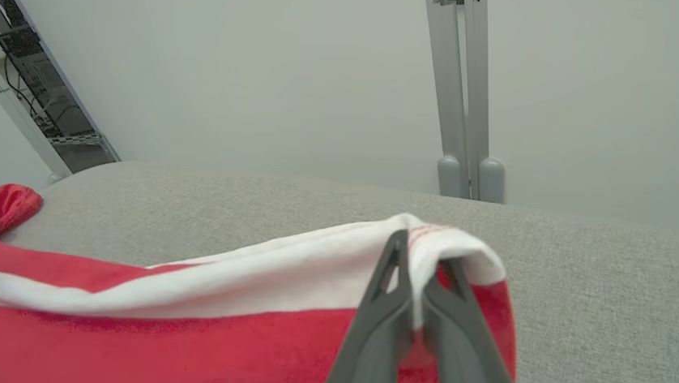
> I'd like the distance from the camera to pixel [401, 67]. (in m)
0.596 m
> Work out which of pixel [290, 117] and pixel [415, 54] is closer to the camera.
Pixel [415, 54]
> Determine whether pixel [555, 302] or pixel [220, 120] is closer to the camera.
Pixel [555, 302]
